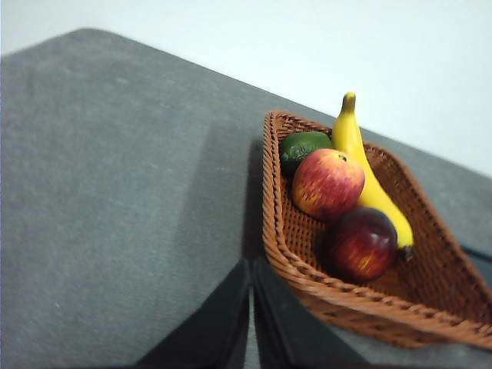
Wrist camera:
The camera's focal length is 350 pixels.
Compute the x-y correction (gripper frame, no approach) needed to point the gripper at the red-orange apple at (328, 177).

Right: 7.3 centimetres and down: 4.0 centimetres

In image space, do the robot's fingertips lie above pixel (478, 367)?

Yes

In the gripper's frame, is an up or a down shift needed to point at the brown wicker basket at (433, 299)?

Down

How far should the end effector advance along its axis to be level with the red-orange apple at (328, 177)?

Around 21.3 centimetres

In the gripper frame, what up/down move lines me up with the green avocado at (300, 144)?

Down: 2.5 centimetres

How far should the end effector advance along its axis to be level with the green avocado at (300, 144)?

Around 28.6 centimetres

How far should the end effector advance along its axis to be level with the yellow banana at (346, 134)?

Around 31.5 centimetres

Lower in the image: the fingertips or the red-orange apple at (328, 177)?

The fingertips

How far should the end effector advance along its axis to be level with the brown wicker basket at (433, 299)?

Around 14.7 centimetres

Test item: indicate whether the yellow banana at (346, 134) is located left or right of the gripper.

Right

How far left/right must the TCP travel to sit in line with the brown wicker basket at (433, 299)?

Right: 15.7 centimetres

